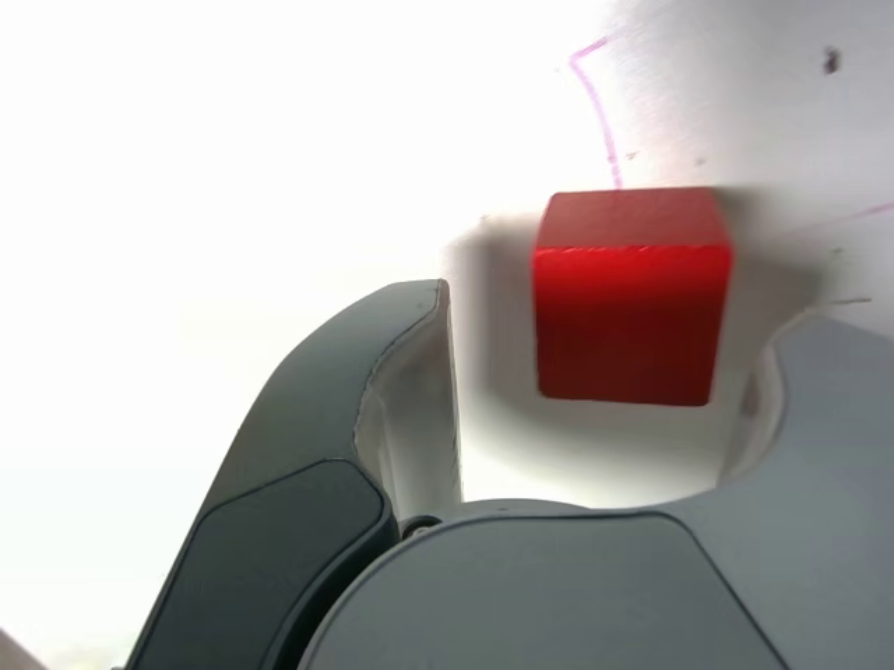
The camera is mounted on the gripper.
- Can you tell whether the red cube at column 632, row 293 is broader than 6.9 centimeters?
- no
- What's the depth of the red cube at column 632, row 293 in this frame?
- 11.0 centimeters
